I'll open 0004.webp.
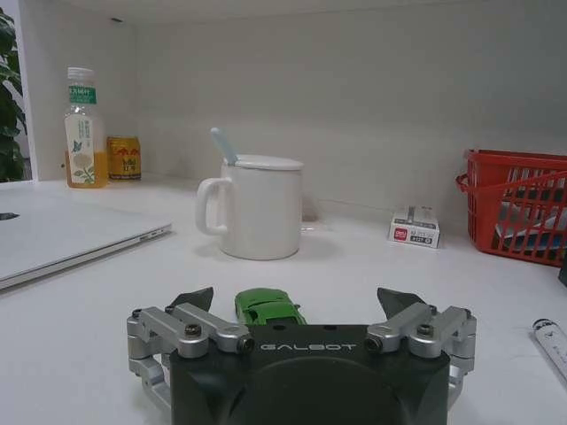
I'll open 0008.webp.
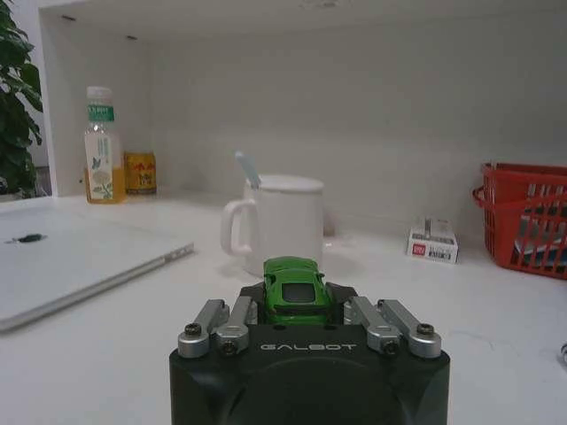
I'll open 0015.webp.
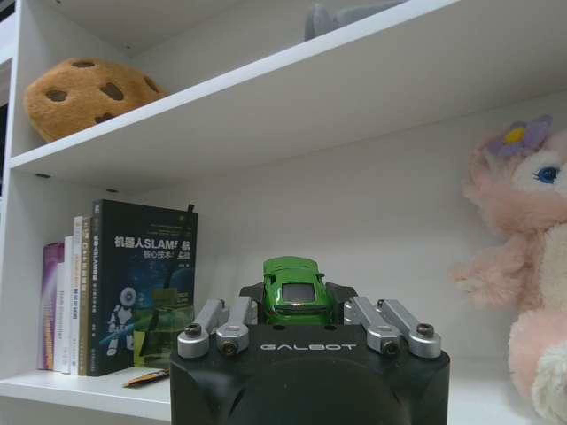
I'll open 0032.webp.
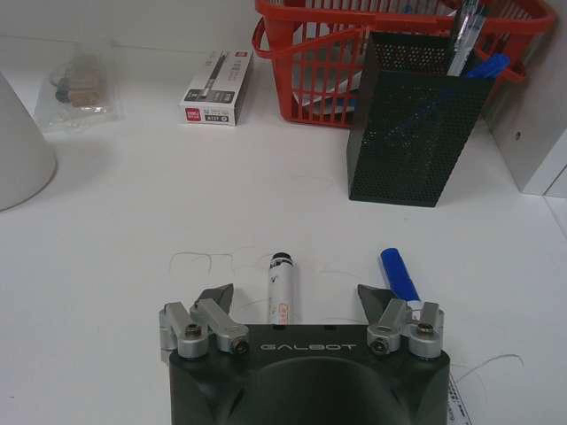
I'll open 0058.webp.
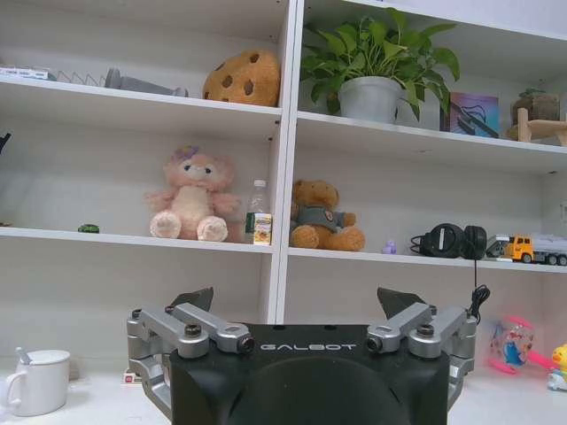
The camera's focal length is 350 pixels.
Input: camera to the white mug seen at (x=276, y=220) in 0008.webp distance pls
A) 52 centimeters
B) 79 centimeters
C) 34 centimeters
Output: C
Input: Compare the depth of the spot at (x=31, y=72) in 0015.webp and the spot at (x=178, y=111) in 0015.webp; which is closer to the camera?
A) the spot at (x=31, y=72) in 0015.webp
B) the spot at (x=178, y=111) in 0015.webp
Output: B
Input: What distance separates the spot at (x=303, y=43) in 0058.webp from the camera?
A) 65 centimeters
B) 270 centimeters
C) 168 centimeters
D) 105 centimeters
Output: D
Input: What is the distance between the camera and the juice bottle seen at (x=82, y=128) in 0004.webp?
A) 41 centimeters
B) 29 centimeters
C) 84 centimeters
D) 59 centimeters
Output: D
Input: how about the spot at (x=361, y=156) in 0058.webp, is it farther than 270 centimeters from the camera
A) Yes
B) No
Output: B
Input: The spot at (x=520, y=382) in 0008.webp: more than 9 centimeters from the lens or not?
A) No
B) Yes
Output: B
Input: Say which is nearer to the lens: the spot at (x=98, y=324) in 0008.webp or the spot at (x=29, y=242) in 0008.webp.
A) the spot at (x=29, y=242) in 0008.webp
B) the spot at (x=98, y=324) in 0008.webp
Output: B
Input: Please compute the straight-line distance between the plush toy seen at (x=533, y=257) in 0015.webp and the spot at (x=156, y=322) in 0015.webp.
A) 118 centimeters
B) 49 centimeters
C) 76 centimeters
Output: B
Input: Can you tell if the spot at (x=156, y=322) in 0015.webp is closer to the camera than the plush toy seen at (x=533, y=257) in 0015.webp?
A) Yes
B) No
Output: B
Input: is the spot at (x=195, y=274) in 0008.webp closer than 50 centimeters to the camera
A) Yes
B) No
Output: A
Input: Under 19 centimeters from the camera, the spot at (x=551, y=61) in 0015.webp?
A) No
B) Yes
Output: A
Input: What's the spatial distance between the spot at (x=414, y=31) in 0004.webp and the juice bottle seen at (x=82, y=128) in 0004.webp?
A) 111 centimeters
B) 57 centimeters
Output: B
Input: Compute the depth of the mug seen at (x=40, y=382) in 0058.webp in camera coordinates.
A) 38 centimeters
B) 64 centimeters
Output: B
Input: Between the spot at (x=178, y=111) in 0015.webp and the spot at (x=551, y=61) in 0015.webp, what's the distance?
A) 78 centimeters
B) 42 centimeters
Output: B
